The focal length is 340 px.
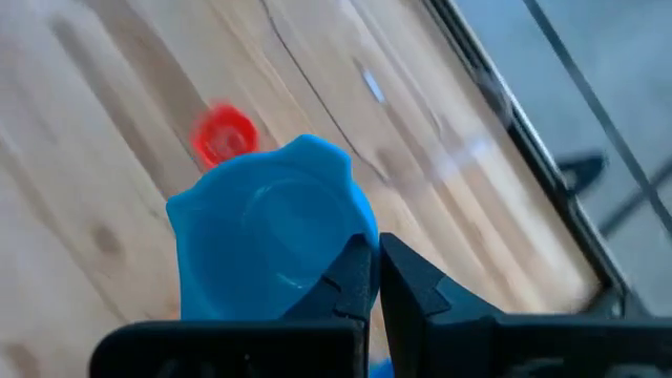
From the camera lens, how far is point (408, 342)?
2.74 inches

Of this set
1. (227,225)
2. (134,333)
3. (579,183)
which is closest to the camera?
(134,333)

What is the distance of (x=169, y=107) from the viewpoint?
1.189 feet

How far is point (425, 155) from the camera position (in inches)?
17.06

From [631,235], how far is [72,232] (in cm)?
212.9

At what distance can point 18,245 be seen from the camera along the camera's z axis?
313 millimetres

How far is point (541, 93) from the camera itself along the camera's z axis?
63.37 inches

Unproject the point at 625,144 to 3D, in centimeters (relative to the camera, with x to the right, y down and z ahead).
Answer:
(143.7, -23.2, 170.5)

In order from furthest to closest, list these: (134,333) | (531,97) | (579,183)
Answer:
1. (531,97)
2. (579,183)
3. (134,333)

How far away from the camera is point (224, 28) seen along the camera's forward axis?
1.275 feet

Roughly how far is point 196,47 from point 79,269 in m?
0.258

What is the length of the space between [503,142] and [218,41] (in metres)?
0.386

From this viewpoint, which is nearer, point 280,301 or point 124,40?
point 280,301

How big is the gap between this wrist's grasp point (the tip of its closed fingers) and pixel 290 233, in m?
0.035

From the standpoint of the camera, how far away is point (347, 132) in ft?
1.345

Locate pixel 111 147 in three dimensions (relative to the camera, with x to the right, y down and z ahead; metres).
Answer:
(-0.235, -0.043, 0.343)

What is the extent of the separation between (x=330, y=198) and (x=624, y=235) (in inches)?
80.38

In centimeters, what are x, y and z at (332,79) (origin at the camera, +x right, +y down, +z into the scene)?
(-1.1, -13.5, 41.4)

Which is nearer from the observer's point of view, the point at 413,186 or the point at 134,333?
the point at 134,333

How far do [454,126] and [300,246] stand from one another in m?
0.376

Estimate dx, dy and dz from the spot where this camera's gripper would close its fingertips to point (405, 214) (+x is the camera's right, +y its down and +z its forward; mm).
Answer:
(68, 12, 307)

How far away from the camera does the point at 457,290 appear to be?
6.8cm

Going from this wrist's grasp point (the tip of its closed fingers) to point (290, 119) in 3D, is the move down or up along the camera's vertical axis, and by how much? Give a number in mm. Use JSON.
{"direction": "up", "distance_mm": 101}

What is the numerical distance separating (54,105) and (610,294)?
0.709 m

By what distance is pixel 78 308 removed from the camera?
319 millimetres

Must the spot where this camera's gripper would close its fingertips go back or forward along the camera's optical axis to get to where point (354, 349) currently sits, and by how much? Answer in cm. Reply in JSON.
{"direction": "back", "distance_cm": 7.5}

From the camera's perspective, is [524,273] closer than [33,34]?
No
